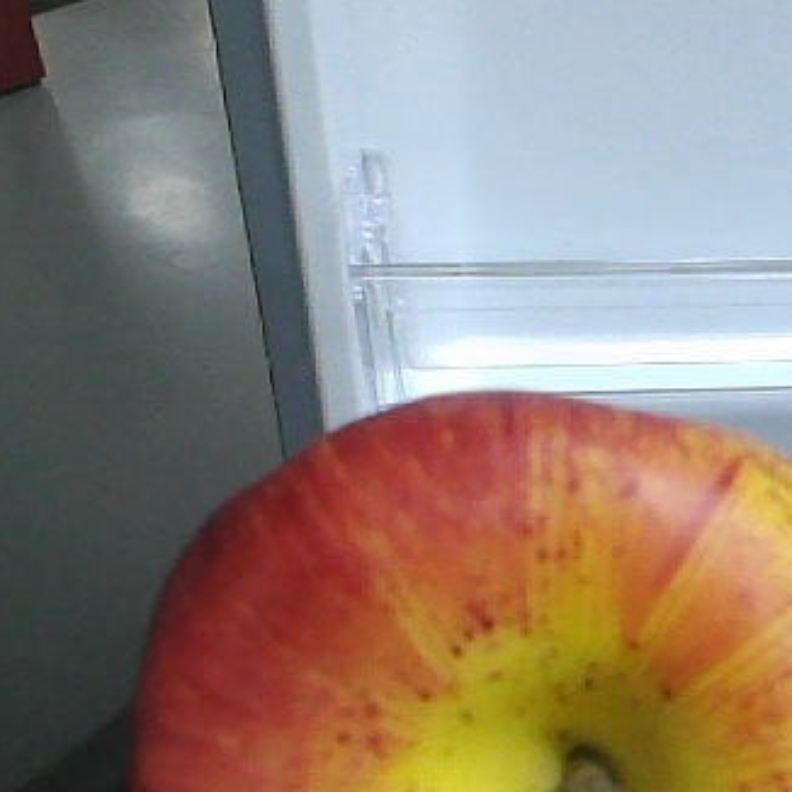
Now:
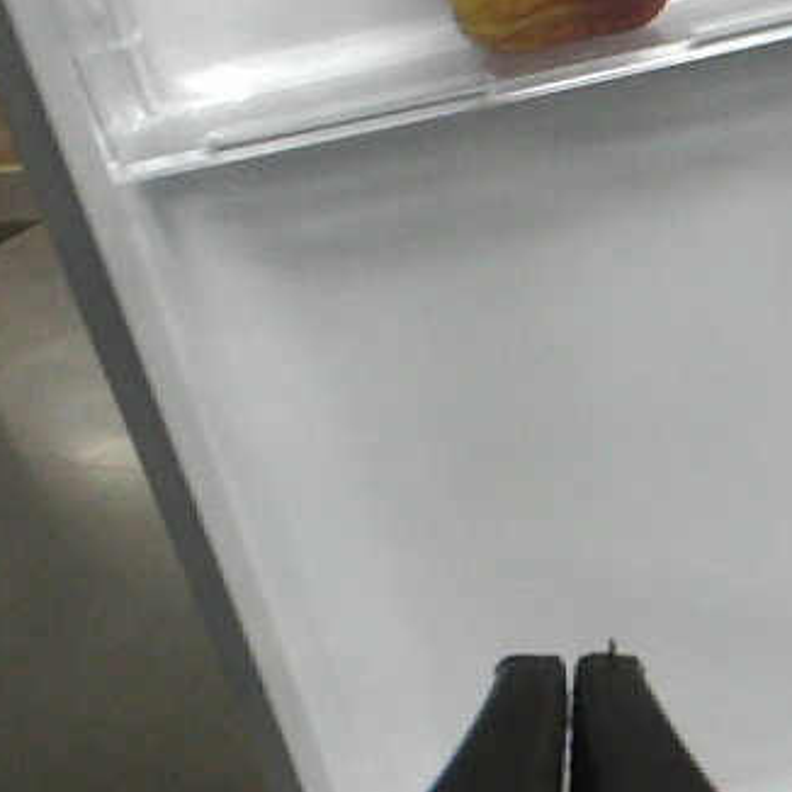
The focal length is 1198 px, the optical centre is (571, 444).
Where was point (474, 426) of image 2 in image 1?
hidden
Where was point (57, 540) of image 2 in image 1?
[121, 332]
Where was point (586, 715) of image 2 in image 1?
on the gripper
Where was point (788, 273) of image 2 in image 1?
out of view
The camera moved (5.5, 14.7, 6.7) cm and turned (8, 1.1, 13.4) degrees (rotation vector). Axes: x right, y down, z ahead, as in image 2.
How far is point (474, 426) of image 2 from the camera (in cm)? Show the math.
Same point in image 1: hidden, so can't triangulate
Depth by eye ~ 44.7 cm
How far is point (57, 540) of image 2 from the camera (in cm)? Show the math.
Same point in image 1: (121, 332)
Lens distortion: small
Corrected for the turn = (121, 332) rotated by (-8, -1.1, -13.4) degrees = (99, 609)
Shift in y = 609 - 540 = 69 px
Pixels from centre = 609 - 444 = 165 px
Depth = (focal length * move down - pixels from centre * move ahead) / shift = (1198 * 14.7 - 165 * 6.7) / 69 = (17610.6 - 1105.5) / 69 = 16505.1 / 69 = 239.2 cm
